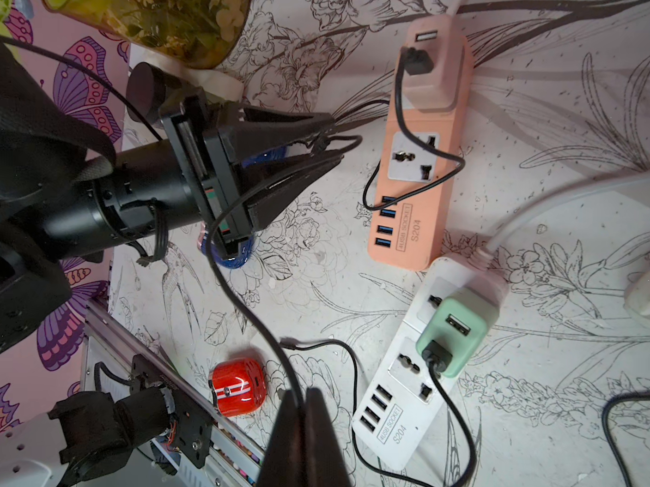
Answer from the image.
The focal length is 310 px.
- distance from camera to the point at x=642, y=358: 20.3 centimeters.
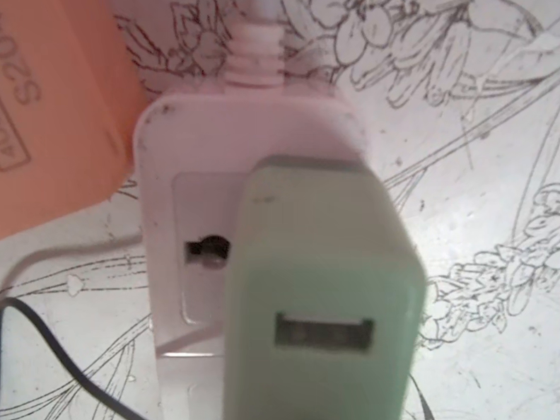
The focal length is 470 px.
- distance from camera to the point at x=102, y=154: 9.8 centimeters.
